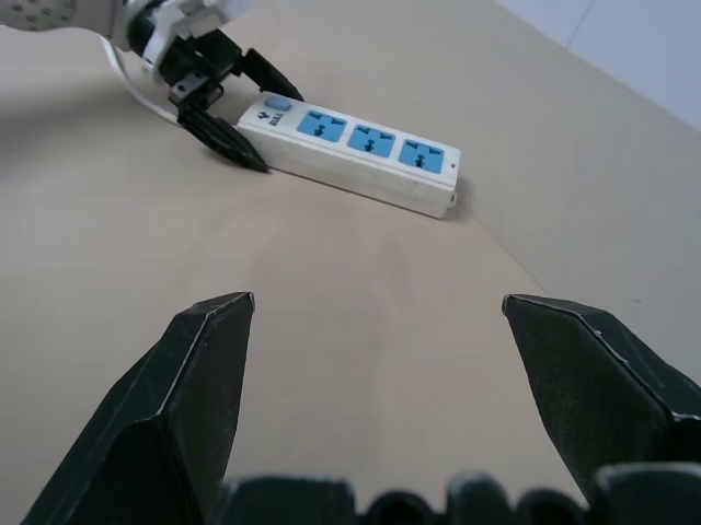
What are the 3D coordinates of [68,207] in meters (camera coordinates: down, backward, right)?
(-0.038, -0.294, -0.189)

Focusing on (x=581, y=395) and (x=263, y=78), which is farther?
(x=263, y=78)

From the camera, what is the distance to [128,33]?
320 mm

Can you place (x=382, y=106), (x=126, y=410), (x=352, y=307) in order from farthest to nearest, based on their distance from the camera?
(x=382, y=106)
(x=352, y=307)
(x=126, y=410)

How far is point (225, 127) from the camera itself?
33.5 cm

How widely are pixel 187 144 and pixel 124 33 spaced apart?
9.0 cm

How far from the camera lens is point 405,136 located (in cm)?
36.6

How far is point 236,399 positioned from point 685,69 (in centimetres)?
64.5

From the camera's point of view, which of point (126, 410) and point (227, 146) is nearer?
point (126, 410)

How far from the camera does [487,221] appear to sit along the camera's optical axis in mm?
371

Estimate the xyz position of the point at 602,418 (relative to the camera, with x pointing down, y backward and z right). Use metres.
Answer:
(0.025, -0.069, 0.042)

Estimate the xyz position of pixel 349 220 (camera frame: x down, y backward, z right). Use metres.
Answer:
(-0.033, -0.343, 0.004)

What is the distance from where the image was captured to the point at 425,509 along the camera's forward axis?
0.052 meters

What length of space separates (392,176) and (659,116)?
47.4 centimetres

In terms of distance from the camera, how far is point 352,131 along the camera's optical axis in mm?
355

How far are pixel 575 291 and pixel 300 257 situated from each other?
0.704 feet

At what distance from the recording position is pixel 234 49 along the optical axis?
0.351 m

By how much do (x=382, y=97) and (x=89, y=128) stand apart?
0.281 metres

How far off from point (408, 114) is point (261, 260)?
9.80 inches

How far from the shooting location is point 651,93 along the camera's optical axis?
0.533m

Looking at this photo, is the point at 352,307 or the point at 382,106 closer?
the point at 352,307

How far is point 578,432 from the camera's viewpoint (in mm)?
75

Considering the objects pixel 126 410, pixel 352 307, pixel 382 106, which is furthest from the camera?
pixel 382 106
